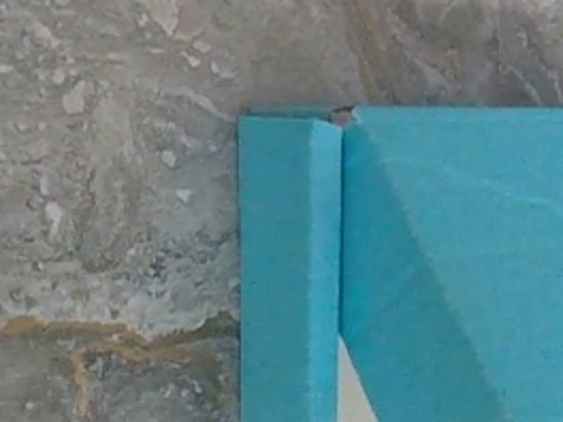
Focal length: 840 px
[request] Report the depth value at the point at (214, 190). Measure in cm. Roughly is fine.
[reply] 15 cm.
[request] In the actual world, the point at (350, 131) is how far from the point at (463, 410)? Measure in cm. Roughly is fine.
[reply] 5 cm.
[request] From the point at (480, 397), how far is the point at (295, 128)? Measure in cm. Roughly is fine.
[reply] 5 cm.
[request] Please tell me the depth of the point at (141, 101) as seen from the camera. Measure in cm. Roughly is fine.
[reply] 14 cm.
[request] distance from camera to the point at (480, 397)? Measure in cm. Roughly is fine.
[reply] 12 cm.
